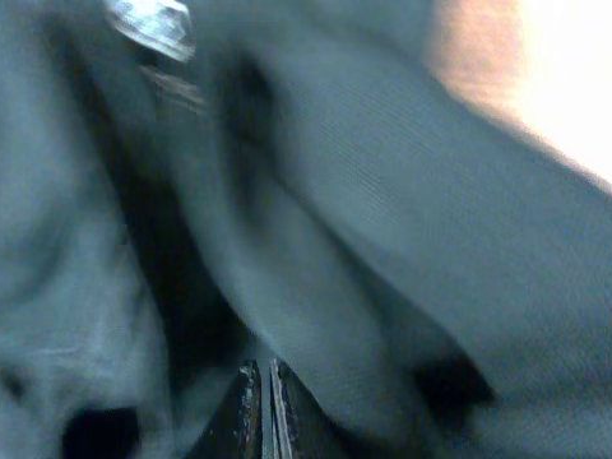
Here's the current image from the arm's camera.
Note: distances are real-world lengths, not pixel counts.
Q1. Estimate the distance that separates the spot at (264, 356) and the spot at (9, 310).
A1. approx. 4.3 inches

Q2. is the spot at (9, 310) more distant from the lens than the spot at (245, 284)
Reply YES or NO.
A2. YES

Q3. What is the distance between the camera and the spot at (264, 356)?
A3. approx. 5.0 inches

